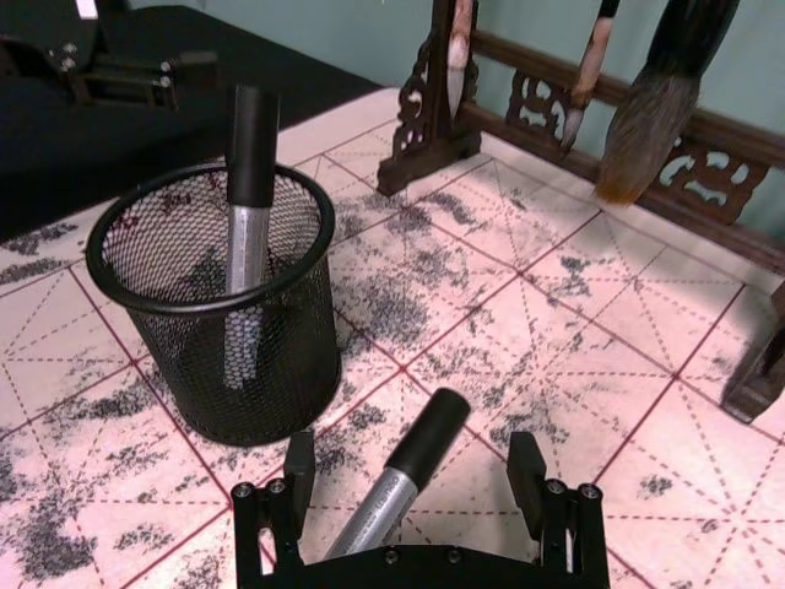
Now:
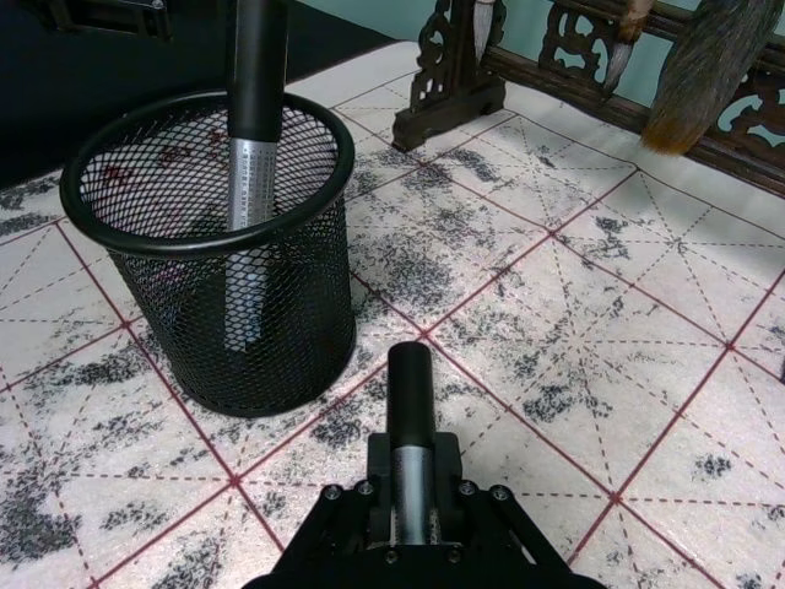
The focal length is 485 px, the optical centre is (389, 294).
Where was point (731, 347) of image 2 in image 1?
[677, 377]
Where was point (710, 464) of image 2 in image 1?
[654, 484]
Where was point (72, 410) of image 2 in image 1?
[87, 442]
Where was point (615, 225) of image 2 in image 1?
[578, 264]
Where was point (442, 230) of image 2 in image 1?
[420, 271]
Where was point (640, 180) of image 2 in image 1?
[603, 221]
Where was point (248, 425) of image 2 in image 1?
[244, 453]
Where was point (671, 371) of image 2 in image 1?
[623, 399]
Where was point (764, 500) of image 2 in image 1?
[699, 514]
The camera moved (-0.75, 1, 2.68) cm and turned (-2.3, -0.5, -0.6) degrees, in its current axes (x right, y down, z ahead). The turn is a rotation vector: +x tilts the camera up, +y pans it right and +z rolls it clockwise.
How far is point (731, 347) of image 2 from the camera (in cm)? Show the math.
Match in image 1: (677, 377)
Lens distortion: small
With the camera's turn undone = (677, 377) rotated by (2.3, 0.5, 0.6) degrees = (680, 360)
Parallax in x = 680 - 731 = -51 px
Pixels from centre = 680 - 389 = 291 px
Depth = (focal length * move right - pixels from centre * move ahead) / parallax = (485 * (-0.75) - 291 * 2.68) / (-51) = (-363.75 - 779.88) / (-51) = -1143.63 / (-51) = 22.4 cm
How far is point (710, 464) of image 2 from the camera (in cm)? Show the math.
Match in image 1: (654, 484)
Lens distortion: small
With the camera's turn undone = (654, 484) rotated by (2.3, 0.5, 0.6) degrees = (654, 465)
Parallax in x = 654 - 710 = -56 px
Pixels from centre = 654 - 389 = 265 px
Depth = (focal length * move right - pixels from centre * move ahead) / parallax = (485 * (-0.75) - 265 * 2.68) / (-56) = (-363.75 - 710.2) / (-56) = -1073.95 / (-56) = 19.2 cm
